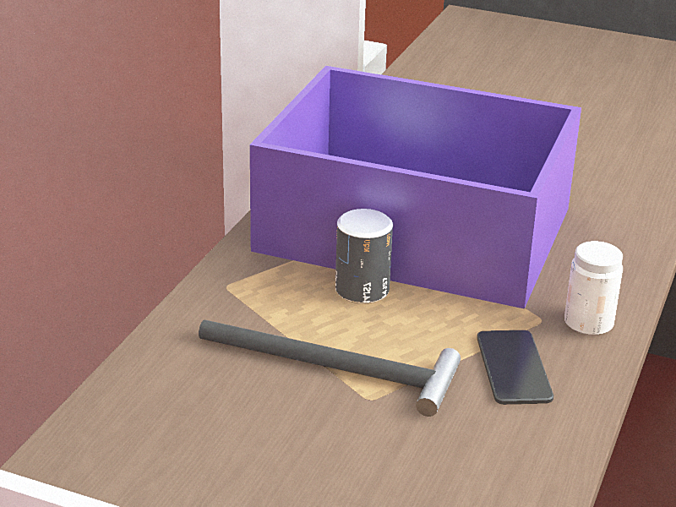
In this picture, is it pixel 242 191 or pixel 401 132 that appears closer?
pixel 401 132

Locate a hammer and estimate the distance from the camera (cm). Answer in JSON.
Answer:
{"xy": [345, 361], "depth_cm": 162.0}

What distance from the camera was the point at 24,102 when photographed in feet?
13.339

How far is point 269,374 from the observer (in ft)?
5.335

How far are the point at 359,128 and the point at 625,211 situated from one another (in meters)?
0.430

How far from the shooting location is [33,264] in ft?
10.670

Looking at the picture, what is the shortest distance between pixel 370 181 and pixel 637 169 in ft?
1.919

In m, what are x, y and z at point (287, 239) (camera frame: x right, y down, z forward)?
(-0.071, -0.020, 1.847)

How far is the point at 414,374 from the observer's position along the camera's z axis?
5.237 ft

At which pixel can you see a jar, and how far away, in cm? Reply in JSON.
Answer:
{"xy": [593, 288], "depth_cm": 167.5}

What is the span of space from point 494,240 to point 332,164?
0.239 m

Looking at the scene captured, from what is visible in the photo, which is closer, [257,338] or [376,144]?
[257,338]

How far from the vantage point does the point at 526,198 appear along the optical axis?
5.533 feet

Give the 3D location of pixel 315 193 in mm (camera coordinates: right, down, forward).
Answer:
(-31, -83, 1793)

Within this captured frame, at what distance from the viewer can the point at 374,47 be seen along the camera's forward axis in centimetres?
330.4

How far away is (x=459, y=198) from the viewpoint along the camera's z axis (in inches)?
67.74

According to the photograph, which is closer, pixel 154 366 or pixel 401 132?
pixel 154 366

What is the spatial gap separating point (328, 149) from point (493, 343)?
1.781 ft

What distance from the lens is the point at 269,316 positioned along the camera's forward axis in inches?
68.39
